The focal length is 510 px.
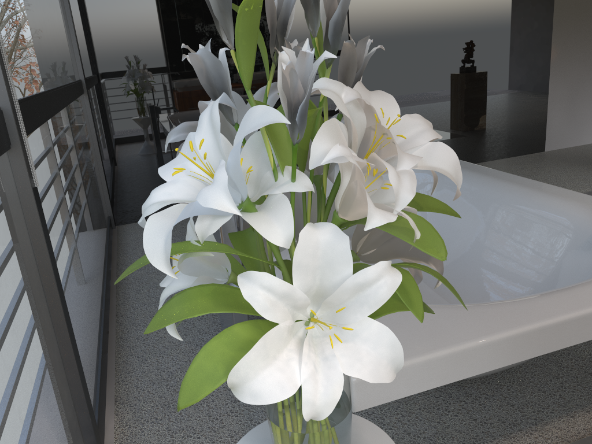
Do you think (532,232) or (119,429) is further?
(532,232)

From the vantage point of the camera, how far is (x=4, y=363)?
128 centimetres

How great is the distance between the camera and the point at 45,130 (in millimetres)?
2720

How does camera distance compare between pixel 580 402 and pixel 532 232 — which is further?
pixel 532 232

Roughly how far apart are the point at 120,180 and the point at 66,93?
1441mm

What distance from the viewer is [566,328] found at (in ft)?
3.90

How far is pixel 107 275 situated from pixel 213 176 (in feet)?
7.83

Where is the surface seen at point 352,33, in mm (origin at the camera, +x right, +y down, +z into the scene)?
(446, -1449, 4058)

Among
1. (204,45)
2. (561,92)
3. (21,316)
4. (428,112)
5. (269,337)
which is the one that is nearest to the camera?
(269,337)

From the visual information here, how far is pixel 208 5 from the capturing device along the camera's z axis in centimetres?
58

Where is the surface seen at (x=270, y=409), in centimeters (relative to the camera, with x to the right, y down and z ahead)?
(-4, 29, 77)

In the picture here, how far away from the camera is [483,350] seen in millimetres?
1125

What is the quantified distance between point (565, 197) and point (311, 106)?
5.54ft

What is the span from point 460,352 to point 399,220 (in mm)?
602

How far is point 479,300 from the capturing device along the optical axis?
217 cm

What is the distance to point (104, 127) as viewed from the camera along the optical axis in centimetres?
367

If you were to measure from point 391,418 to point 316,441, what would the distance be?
0.97m

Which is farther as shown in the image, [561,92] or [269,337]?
[561,92]

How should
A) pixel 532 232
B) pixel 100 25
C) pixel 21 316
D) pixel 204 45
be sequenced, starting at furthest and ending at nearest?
pixel 204 45 → pixel 100 25 → pixel 532 232 → pixel 21 316

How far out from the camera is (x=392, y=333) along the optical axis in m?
0.58

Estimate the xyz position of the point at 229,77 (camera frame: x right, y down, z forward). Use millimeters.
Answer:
(-87, -182, 668)

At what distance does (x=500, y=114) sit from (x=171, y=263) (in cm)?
331

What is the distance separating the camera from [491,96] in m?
4.62
